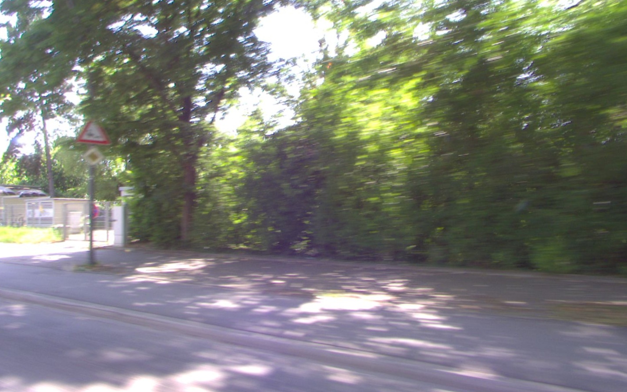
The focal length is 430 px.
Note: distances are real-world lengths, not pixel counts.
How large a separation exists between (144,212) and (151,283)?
27.5 feet

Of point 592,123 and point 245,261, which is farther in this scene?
point 245,261

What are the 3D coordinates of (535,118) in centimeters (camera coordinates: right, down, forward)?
(429, -145, 871)

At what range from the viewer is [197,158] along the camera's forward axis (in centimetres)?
1384

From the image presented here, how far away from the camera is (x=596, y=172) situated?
329 inches

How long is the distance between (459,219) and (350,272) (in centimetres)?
264

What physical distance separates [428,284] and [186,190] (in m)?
8.53

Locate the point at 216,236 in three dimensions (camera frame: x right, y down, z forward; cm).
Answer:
(-304, 120, 1326)

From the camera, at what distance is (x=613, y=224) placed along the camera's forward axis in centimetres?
834

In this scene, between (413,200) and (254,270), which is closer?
(254,270)

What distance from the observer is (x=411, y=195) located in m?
10.2

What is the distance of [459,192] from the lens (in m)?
9.69

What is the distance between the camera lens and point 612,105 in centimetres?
783

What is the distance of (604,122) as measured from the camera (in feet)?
27.4

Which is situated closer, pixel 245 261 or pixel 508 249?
pixel 508 249

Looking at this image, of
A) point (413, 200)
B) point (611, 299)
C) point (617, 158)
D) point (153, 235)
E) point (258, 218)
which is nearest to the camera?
point (611, 299)

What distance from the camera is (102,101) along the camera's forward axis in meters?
9.79

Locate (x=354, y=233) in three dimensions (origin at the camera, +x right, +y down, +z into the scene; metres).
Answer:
(0.99, 0.88, 10.78)

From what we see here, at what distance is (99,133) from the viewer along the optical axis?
10721 mm

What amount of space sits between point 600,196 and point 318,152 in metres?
6.20

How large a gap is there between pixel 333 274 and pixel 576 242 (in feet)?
15.6

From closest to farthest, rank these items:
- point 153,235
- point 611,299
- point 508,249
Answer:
point 611,299, point 508,249, point 153,235

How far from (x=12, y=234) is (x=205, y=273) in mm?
14508
